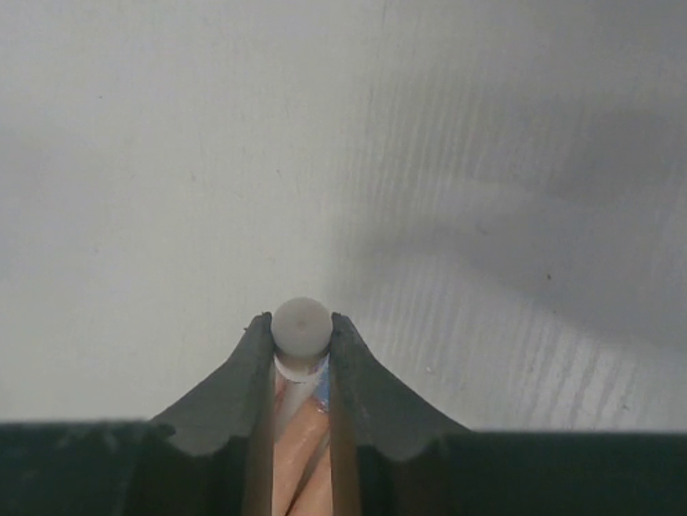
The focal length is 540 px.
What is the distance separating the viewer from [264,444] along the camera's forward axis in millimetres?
85

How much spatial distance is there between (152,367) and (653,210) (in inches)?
9.45

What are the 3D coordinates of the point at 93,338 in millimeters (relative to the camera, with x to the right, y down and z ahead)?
(-149, 48, 310)

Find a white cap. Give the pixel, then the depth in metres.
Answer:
(301, 324), 0.129 metres

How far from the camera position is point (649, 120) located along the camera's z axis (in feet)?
0.462

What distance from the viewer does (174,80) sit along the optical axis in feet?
0.749

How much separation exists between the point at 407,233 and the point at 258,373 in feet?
0.316

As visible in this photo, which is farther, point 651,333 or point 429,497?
point 651,333

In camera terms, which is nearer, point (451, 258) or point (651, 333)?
point (651, 333)

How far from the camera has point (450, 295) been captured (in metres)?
0.180

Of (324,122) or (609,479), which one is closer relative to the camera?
(609,479)

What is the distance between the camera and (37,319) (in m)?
0.345

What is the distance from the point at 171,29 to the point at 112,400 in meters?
0.213

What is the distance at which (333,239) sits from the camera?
7.92 inches

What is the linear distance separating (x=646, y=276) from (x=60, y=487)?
15.3 cm

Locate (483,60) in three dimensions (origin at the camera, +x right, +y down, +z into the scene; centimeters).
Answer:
(4.0, -5.7, 15.9)

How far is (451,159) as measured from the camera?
170 mm

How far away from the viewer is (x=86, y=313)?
1.013 feet
